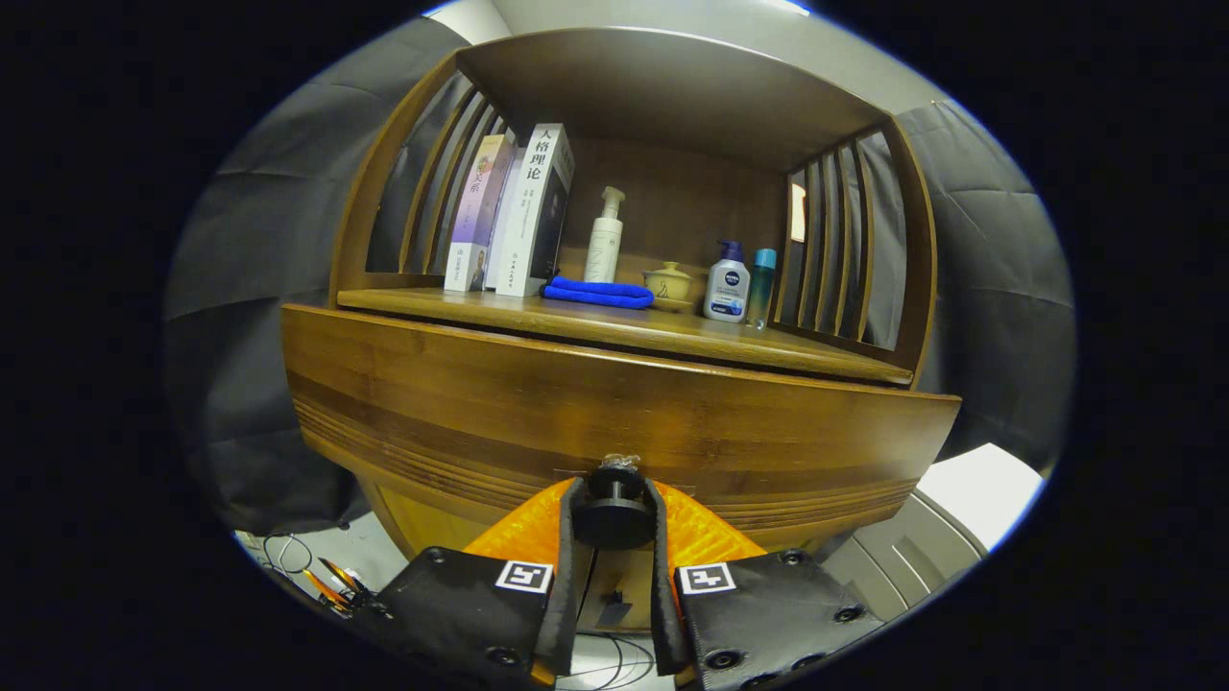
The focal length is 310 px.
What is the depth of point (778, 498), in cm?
17.7
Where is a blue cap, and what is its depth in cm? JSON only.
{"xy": [732, 252], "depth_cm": 41.7}
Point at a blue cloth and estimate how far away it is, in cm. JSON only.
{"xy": [599, 294], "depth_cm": 36.4}
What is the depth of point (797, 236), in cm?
44.2
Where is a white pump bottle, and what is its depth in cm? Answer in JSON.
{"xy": [608, 226], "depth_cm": 40.1}
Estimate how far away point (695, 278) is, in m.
0.513
